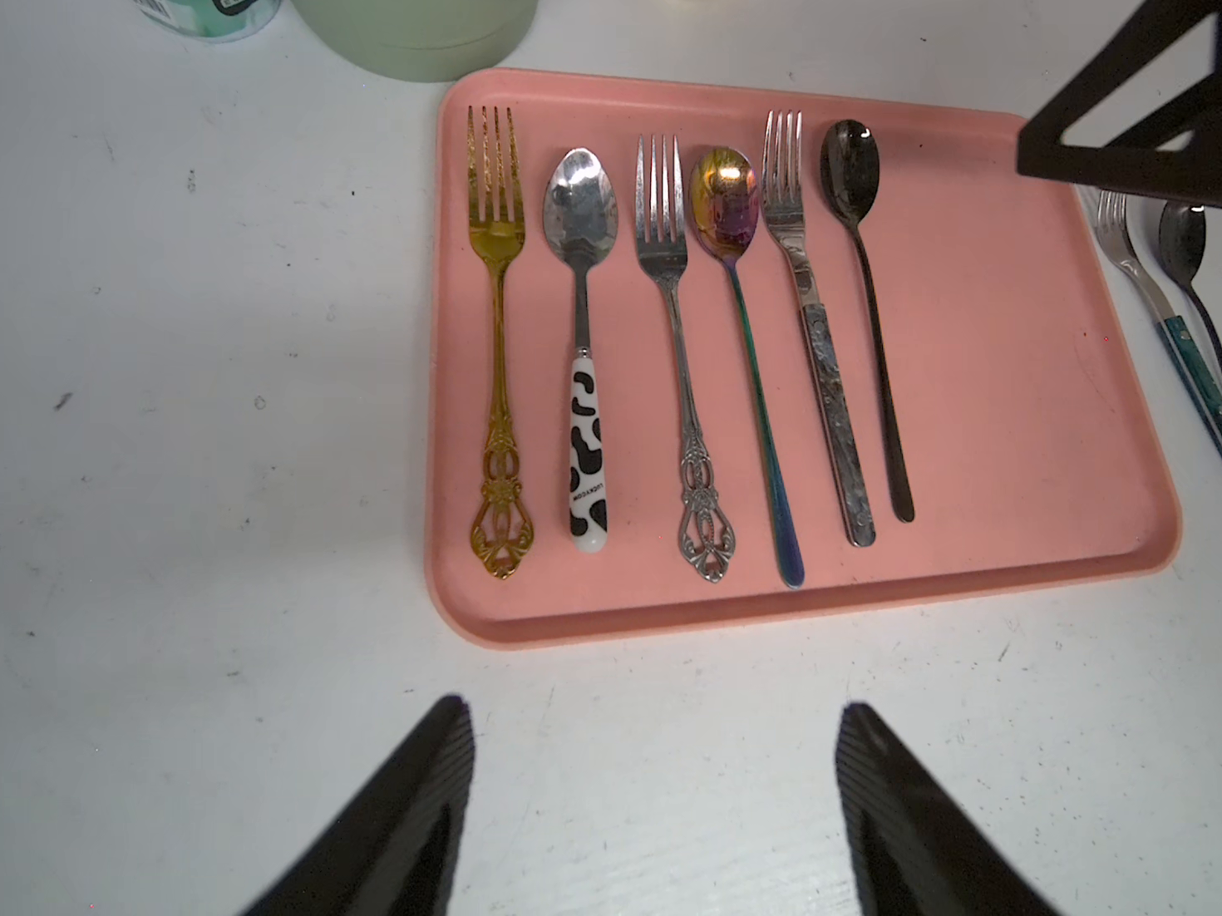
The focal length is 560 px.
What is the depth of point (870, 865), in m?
0.08
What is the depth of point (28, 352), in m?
0.23
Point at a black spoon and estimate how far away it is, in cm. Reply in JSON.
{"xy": [1181, 232], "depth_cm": 36.1}
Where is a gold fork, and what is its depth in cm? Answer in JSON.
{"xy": [500, 533], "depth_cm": 23.7}
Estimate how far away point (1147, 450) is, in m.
0.31
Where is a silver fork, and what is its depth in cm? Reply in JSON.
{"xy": [661, 218], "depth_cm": 29.8}
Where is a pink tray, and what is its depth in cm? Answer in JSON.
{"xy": [1043, 488], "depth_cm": 29.9}
